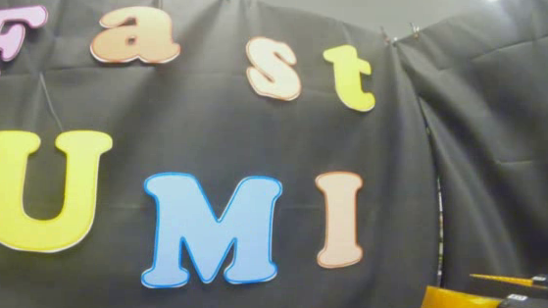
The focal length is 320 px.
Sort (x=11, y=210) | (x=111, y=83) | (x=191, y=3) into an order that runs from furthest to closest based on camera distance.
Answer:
1. (x=191, y=3)
2. (x=111, y=83)
3. (x=11, y=210)

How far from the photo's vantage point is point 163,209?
71.6 cm

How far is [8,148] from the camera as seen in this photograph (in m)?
0.57

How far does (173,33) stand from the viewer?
899mm

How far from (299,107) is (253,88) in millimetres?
162

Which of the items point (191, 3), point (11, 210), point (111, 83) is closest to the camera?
point (11, 210)

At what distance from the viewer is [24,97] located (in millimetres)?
636

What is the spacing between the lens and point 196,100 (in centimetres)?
83.0

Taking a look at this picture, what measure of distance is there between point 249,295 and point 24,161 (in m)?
0.73

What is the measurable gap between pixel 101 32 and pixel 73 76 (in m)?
0.21

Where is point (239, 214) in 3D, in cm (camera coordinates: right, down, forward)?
(-8.6, 17.7, 80.1)

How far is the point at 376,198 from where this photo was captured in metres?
1.03

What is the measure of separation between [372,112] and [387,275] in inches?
24.52

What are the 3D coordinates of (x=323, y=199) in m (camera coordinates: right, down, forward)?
(0.154, 0.149, 0.945)

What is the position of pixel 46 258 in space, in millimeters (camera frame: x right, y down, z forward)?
(-516, 275, 548)

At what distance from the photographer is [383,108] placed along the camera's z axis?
3.712 ft

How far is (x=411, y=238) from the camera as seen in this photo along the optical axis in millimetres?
907

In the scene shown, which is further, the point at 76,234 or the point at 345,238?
the point at 345,238

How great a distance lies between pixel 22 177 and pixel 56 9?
66.7 centimetres

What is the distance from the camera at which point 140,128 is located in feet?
2.49

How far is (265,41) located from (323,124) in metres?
0.35

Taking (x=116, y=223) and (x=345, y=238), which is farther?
(x=345, y=238)
